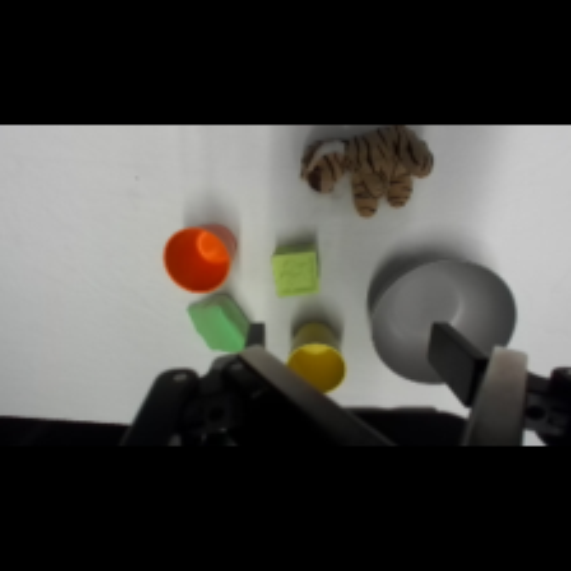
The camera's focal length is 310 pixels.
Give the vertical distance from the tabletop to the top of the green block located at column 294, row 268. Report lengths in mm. about 50 mm
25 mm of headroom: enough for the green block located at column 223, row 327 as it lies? no
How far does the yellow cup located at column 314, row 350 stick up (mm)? about 81 mm
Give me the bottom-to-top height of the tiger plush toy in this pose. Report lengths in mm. about 43 mm
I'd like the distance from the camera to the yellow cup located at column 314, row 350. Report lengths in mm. about 485 mm
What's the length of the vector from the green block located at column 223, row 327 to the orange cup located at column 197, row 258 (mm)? about 103 mm
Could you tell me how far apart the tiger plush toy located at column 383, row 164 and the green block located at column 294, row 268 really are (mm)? about 160 mm
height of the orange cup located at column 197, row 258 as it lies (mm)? about 75 mm
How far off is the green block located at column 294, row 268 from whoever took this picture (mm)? about 395 mm
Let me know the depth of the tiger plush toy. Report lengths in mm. about 352 mm
